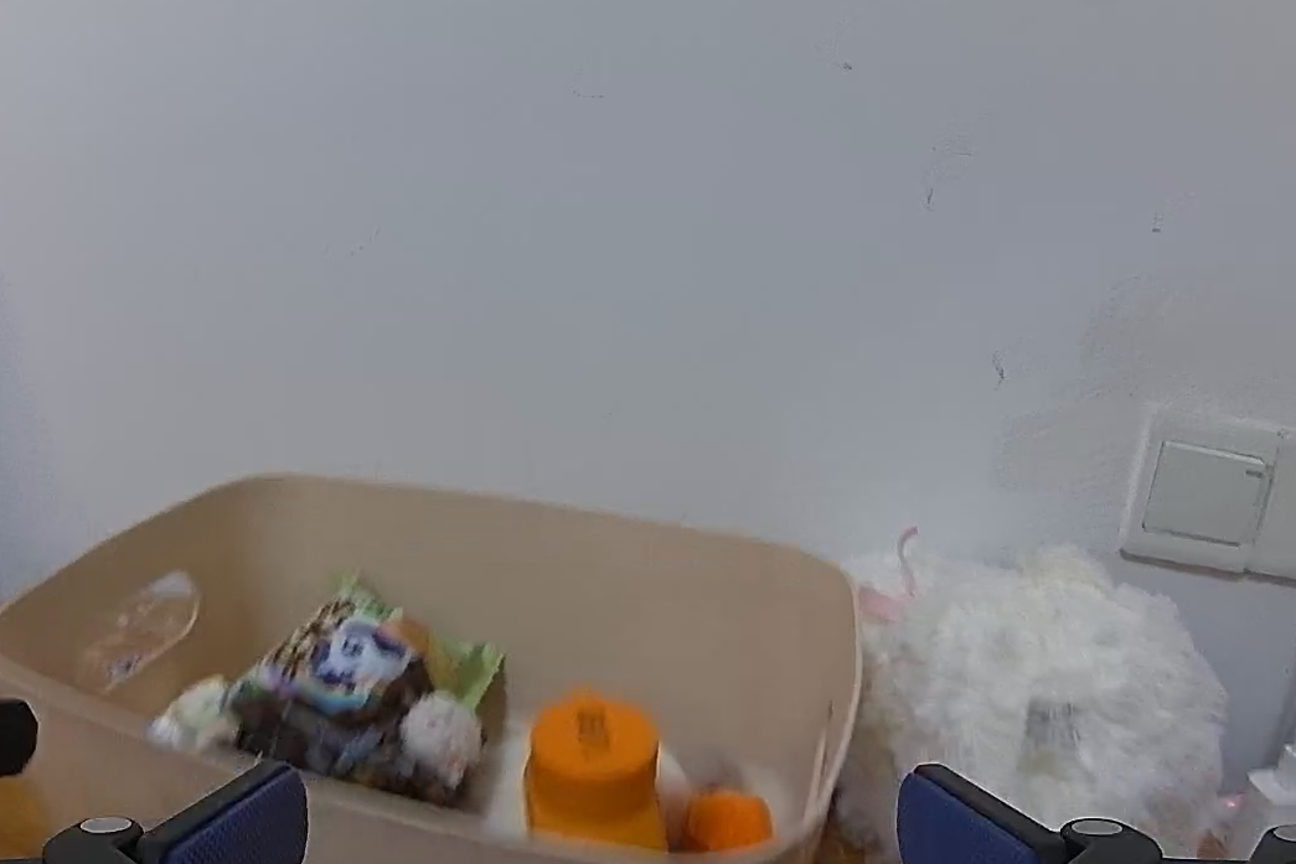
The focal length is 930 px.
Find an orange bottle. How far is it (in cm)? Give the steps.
Position in the image: (594, 761)
Edges: (524, 761), (657, 776)
Size in the image = √((657 − 524)² + (776 − 761)²) = 134 px
Real size ≈ 3.6 cm
Distance from the camera = focal length × real size ÷ size in the image = 930 × 3.6 ÷ 134 = 25.0 cm
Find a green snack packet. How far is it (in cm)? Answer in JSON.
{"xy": [359, 665], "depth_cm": 36.0}
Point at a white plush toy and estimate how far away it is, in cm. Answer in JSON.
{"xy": [1033, 692], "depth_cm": 27.7}
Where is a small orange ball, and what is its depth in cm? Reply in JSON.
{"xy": [728, 819], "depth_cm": 30.9}
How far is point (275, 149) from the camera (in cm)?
44.5
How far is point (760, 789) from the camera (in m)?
0.383
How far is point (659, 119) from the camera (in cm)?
41.1
